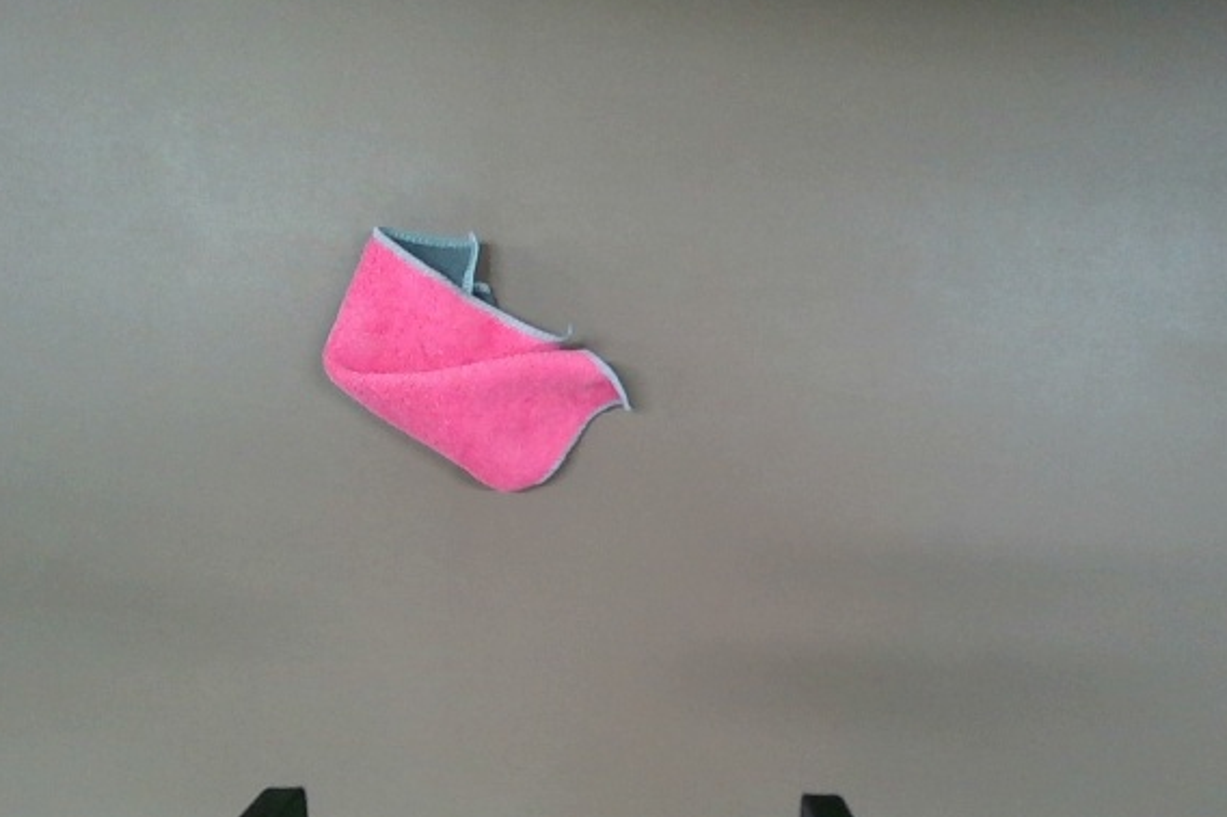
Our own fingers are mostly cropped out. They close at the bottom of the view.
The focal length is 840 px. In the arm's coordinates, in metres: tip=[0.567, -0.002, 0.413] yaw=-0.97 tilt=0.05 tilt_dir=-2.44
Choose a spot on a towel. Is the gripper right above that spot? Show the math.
Towel: pixel (474, 383)
Going straight down, the gripper lands at: (592, 494)
Gap right in the picture ≈ -0.071 m
Gap up in the picture ≈ 0.077 m
Picture right, in the arm's axes = (cos(yaw), sin(yaw)) = (cos(-0.97), sin(-0.97)) = (0.565, -0.825)
Picture up, in the arm's axes = (-sin(yaw), cos(yaw)) = (0.825, 0.565)
Move = gap right × picture right + gap up × picture up = -0.071 × (0.565, -0.825) + 0.077 × (0.825, 0.565) = (0.023, 0.102) m
Goal = tip + move = (0.567, -0.002) + (0.023, 0.102) = (0.590, 0.100) m
Distance to move = √(0.023² + 0.102²) = 0.105 m
Lined up (within 0.02 m)? 0.105 ≥ 0.02, so no
